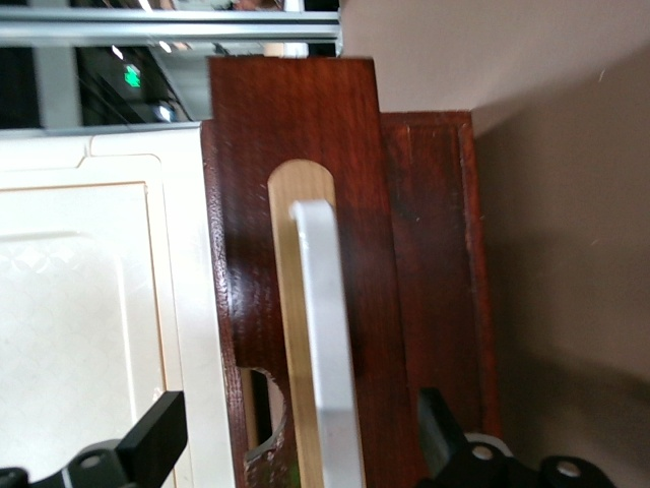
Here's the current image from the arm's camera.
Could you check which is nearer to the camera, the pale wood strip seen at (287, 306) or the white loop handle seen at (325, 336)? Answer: The white loop handle
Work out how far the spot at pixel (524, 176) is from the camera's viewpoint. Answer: 9.4 in
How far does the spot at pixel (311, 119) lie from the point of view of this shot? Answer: 7.0 in
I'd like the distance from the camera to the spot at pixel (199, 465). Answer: 11.1 in
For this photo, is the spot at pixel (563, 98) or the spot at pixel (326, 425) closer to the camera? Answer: The spot at pixel (326, 425)
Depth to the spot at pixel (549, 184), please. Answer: 8.6 in
